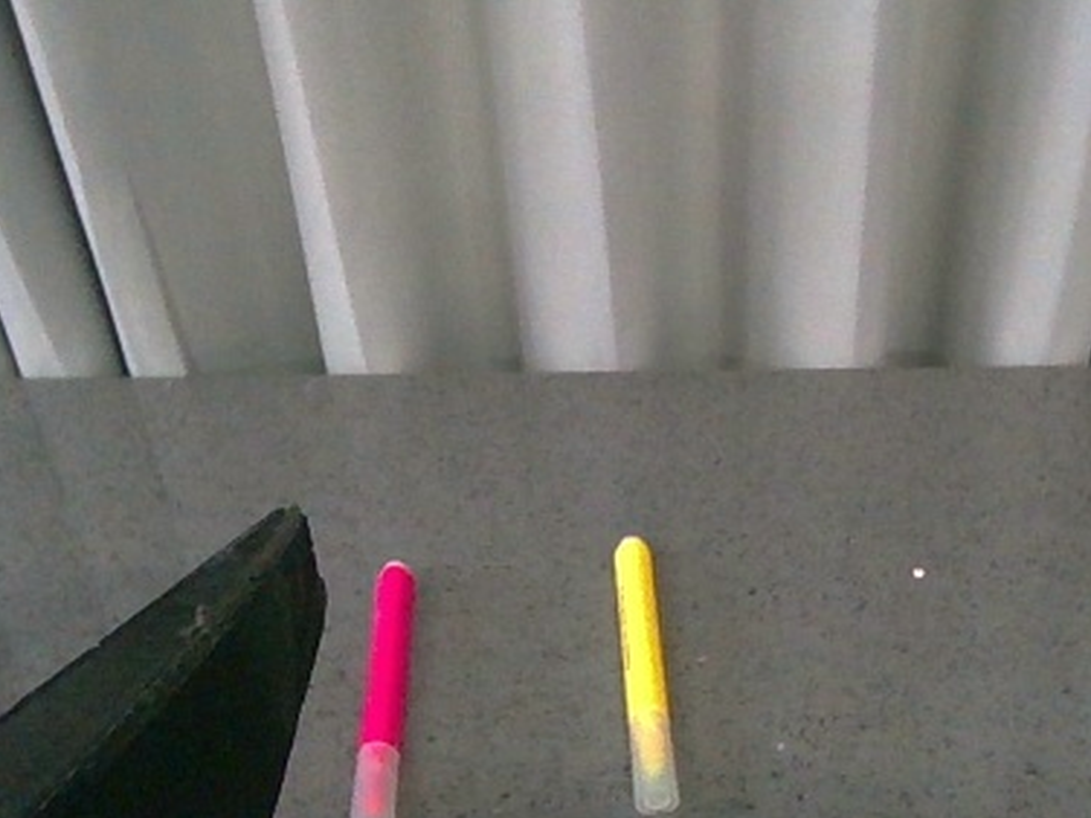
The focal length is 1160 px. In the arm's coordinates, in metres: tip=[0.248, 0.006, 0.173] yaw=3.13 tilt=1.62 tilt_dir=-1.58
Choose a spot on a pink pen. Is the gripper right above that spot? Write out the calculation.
Pink pen: pixel (384, 680)
Spot straight below the gripper: below the image
Gap right in the image ≈ -0.132 m
Gap up in the image ≈ 0.248 m
Image right, in the arm's axes = (cos(yaw), sin(yaw)) = (cos(3.13), sin(3.13)) = (-1.000, 0.012)
Image up, in the arm's axes = (-sin(yaw), cos(yaw)) = (-0.012, -1.000)
Move = gap right × image right + gap up × image up = -0.132 × (-1.000, 0.012) + 0.248 × (-0.012, -1.000) = (0.129, -0.250) m
New position = tip + move = (0.248, 0.006) + (0.129, -0.250) = (0.377, -0.244) m
Length of the move = √(0.129² + (-0.250)²) = 0.281 m
Lined up (within 0.02 m)? 0.281 ≥ 0.02, so no
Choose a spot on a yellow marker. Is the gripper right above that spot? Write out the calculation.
Yellow marker: pixel (642, 665)
Spot straight below the gripper: below the image
Gap right in the image ≈ -0.032 m
Gap up in the image ≈ 0.258 m
Image right, in the arm's axes = (cos(yaw), sin(yaw)) = (cos(3.13), sin(3.13)) = (-1.000, 0.012)
Image up, in the arm's axes = (-sin(yaw), cos(yaw)) = (-0.012, -1.000)
Move = gap right × image right + gap up × image up = -0.032 × (-1.000, 0.012) + 0.258 × (-0.012, -1.000) = (0.029, -0.258) m
New position = tip + move = (0.248, 0.006) + (0.029, -0.258) = (0.277, -0.252) m
Length of the move = √(0.029² + (-0.258)²) = 0.260 m
Lined up (within 0.02 m)? 0.260 ≥ 0.02, so no
